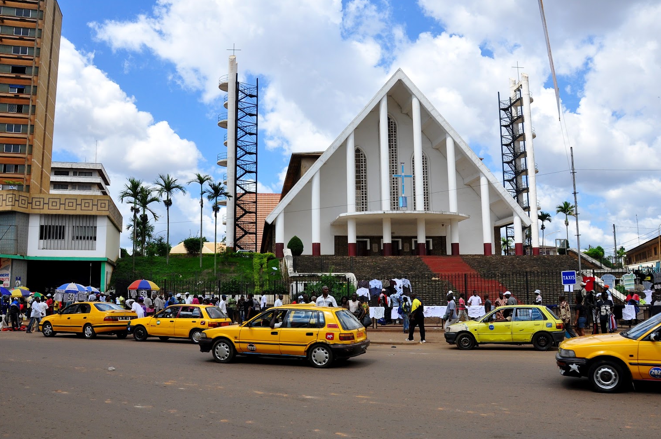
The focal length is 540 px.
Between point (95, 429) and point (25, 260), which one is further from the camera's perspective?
point (25, 260)

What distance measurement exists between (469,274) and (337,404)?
22.8 metres

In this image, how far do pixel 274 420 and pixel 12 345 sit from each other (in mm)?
12366

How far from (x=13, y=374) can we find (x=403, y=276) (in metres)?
19.5

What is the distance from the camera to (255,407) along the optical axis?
23.8 feet

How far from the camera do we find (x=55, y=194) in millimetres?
35119

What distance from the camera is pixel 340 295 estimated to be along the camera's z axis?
79.2 ft

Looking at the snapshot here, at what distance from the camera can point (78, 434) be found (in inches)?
236

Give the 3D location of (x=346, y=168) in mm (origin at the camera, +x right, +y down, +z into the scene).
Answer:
(1213, -3793, 39981)

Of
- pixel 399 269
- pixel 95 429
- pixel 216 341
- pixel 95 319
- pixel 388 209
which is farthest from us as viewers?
pixel 388 209

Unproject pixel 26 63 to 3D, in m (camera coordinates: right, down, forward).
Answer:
(-24.53, -12.60, 43.85)

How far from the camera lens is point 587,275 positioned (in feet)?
88.7

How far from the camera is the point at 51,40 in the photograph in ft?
152

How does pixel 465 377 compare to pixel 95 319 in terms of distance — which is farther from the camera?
pixel 95 319

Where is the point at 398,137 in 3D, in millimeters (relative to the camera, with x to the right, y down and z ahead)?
(5361, -6468, 42994)

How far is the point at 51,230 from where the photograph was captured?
116 feet

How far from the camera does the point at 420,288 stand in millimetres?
26428

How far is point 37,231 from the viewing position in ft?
115

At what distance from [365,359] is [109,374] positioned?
5.55 m

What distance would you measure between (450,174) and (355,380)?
104 feet

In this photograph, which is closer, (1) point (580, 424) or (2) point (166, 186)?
(1) point (580, 424)

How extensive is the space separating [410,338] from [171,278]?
20529 millimetres

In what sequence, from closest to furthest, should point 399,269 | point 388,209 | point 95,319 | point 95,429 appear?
1. point 95,429
2. point 95,319
3. point 399,269
4. point 388,209
